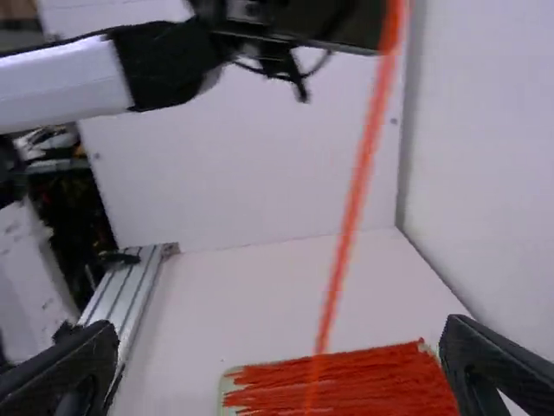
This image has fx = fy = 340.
The spot at (451, 223) is at a depth of 29in.
From the lens, the spot at (391, 268) is about 32in away.
Measured in 3D, the distance from the spot at (48, 21) to the spot at (391, 268) is 36in.
